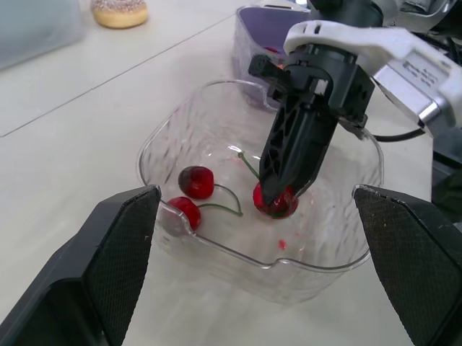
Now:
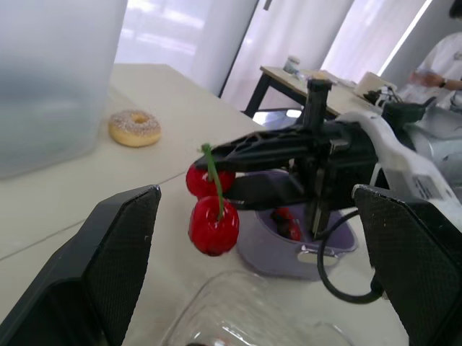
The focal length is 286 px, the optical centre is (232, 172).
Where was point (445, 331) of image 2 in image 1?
on the gripper
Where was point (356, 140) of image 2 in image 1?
moved
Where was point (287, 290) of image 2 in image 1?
hidden
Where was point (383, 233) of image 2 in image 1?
on the gripper
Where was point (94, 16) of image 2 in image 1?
out of view
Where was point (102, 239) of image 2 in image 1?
on the gripper
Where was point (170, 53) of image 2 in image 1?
out of view
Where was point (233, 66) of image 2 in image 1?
out of view
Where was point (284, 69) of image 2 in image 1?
out of view
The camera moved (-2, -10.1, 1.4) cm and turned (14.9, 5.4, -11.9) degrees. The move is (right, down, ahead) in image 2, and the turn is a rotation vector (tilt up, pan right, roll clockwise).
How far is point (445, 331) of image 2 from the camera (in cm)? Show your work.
Match in image 1: it moves with the camera, so can't triangulate
Depth by eye ≈ 6.1 cm
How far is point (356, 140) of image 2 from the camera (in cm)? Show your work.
Match in image 1: it moved, so can't triangulate
Depth by eye ≈ 16.6 cm
